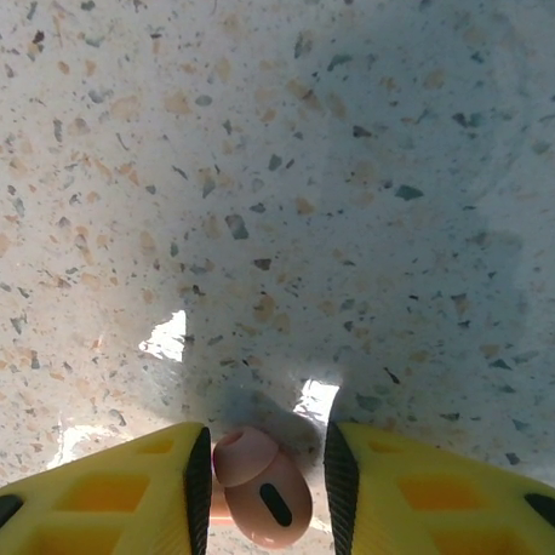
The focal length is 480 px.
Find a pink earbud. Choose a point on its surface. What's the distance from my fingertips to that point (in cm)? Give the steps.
Where the fingertips would meet: at (268, 445), depth ≈ 9.3 cm
Pink earbud: at (268, 501), depth ≈ 8.2 cm
Forward = object depth − fingertip depth = 8.2 − 9.3 = -1.1 cm
Right of the fingertips ≈ 0.0 cm
Down from the fingertips ≈ 0.6 cm
Total distance = √(forward² + right² + down²) = √((-1.1)² + 0.0² + 0.6²) = 1.3 cm
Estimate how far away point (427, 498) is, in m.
0.070
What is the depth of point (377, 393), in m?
0.086
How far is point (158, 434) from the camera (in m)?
0.082
